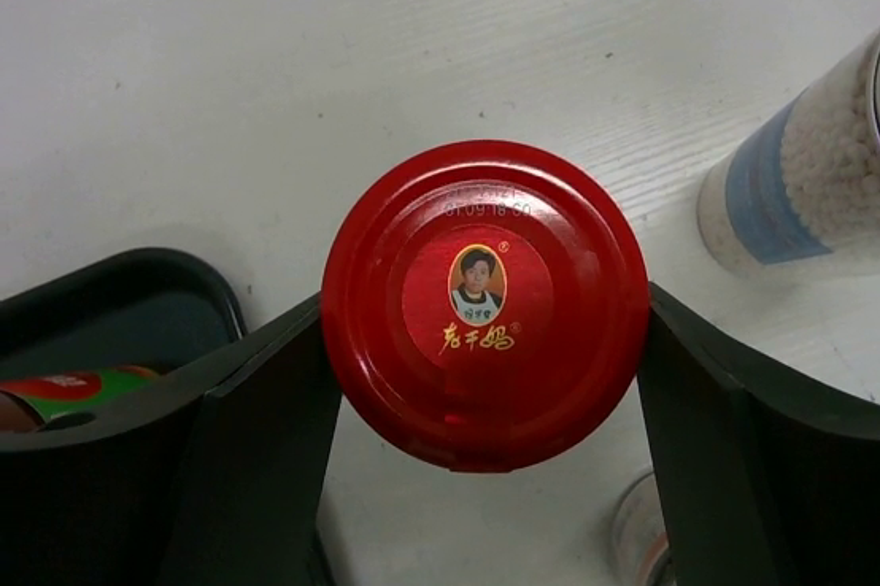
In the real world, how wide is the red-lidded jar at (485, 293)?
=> approx. 6.1 cm
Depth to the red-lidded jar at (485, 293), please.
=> approx. 11.3 cm
